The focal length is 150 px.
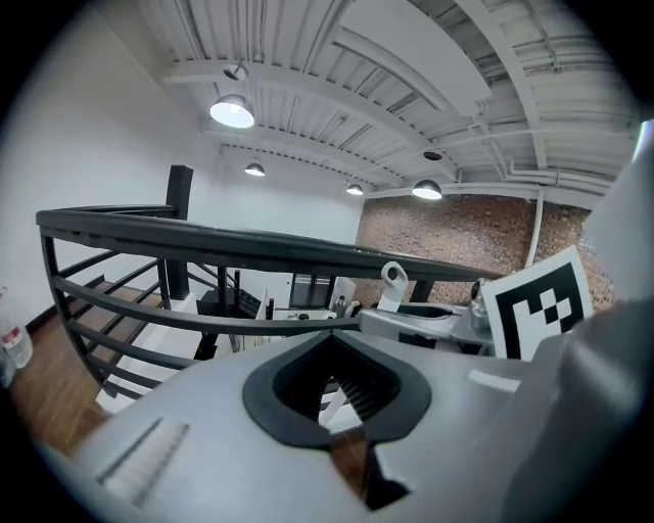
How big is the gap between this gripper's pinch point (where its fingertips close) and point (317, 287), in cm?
668.2

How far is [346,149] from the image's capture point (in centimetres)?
352.3

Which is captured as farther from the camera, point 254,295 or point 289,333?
point 254,295

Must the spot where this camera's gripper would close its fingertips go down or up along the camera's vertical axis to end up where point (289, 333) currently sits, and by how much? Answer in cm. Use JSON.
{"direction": "down", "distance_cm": 14.2}

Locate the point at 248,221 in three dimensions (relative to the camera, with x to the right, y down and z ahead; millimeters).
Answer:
(-2672, -1245, 4778)

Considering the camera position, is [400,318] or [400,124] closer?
[400,318]

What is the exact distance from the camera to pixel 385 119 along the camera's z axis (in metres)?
1.790

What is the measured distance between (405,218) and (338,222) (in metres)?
2.584

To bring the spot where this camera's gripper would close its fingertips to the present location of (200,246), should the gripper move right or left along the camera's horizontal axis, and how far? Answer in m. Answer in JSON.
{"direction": "left", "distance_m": 0.246}

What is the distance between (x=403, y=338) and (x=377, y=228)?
18.907ft

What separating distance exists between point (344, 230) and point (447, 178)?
13.180ft

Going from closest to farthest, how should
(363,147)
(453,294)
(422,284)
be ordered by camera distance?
1. (422,284)
2. (453,294)
3. (363,147)

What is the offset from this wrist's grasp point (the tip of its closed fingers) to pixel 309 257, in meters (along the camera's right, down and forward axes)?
(-0.048, -0.054, 0.207)

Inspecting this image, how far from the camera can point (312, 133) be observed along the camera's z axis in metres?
3.007

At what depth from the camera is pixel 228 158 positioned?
156.14 inches

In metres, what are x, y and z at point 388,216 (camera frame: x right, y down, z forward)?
(2.074, -1.445, 4.989)

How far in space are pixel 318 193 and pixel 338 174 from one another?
1.148 metres

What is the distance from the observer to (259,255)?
28.6cm

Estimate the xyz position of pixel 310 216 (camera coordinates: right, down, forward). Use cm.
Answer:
(-66.8, -154.9, 552.7)

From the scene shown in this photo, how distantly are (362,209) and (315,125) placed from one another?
13.446 ft

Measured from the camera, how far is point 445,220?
3120 mm

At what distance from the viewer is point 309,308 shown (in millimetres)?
6681

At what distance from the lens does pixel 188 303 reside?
116.9cm

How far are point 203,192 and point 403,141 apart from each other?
192.26 inches

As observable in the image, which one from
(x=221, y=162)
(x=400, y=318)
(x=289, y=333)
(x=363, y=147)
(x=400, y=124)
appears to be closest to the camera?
(x=400, y=318)

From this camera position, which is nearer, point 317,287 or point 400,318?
point 400,318

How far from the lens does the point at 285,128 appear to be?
9.363ft
